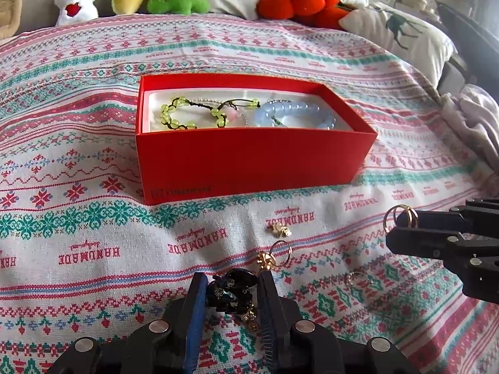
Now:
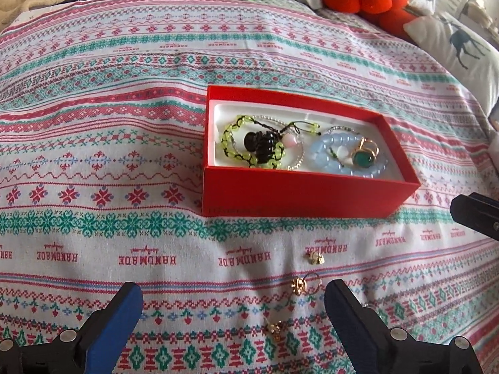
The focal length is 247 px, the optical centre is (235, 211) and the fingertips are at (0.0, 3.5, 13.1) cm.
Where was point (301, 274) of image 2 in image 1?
[267, 249]
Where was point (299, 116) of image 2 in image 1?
[237, 95]
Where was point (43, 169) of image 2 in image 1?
out of view
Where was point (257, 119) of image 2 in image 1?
[193, 101]
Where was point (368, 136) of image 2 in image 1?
[312, 104]
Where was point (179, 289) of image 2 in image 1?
[125, 283]
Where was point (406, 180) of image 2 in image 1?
[359, 131]
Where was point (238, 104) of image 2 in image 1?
[174, 91]
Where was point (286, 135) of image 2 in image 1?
[225, 109]
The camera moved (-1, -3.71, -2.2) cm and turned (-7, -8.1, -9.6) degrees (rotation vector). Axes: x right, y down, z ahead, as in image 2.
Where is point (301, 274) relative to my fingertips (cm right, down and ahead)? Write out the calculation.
In image 1: (267, 249)
Lens distortion: small
With the camera's turn undone = (267, 249) rotated by (7, 8.1, 9.6) degrees = (298, 227)
Disparity in y = 227 - 274 = -47 px
Pixels from centre = 227 - 211 = 16 px
Depth = (focal length × move down - pixels from centre × move ahead) / disparity = (247 × (-3.71) - 16 × (-2.2)) / (-47) = (-916.37 - (-35.2)) / (-47) = -881.17 / (-47) = 18.7 cm
Right of the camera ≈ 5.3 cm
Down from the camera ≈ 5.0 cm
Offset = (right, down, depth) - fingertips = (5.3, 5.0, 18.7) - (0.0, 3.5, 13.1) = (5.3, 1.5, 5.6) cm
Would closing now pinch that exact spot? no
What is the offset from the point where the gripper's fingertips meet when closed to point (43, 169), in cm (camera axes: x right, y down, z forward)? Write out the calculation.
In image 1: out of view, so can't triangulate
Depth by eye ≈ 16.2 cm
Right of the camera ≈ -16.4 cm
Down from the camera ≈ -3.6 cm
Offset = (right, down, depth) - fingertips = (-16.4, -3.6, 16.2) - (0.0, 3.5, 13.1) = (-16.4, -7.1, 3.1) cm
Would closing now pinch that exact spot? no
